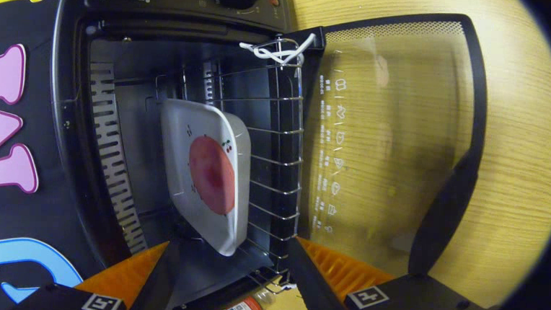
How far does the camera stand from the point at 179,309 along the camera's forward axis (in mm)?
146

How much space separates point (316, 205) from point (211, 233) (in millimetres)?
110

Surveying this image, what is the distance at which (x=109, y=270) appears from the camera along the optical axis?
87mm

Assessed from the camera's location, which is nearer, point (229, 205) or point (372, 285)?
point (372, 285)

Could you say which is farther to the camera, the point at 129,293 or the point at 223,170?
the point at 223,170

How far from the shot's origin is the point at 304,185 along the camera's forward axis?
0.23 m

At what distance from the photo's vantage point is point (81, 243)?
373mm

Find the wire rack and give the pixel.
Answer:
[278,162]

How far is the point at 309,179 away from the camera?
0.721 ft

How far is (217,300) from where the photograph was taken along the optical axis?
0.561 ft

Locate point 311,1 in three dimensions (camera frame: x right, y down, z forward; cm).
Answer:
(4.1, -15.6, 16.7)

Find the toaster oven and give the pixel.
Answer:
[168,97]

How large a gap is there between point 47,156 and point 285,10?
522 mm

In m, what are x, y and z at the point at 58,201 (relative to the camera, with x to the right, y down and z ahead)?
(-0.455, 0.123, 0.338)

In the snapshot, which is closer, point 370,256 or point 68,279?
point 370,256

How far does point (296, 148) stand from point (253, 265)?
152mm

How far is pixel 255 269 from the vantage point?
8.61 inches

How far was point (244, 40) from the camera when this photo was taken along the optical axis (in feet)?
0.48

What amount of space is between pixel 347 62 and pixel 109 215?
0.672 ft
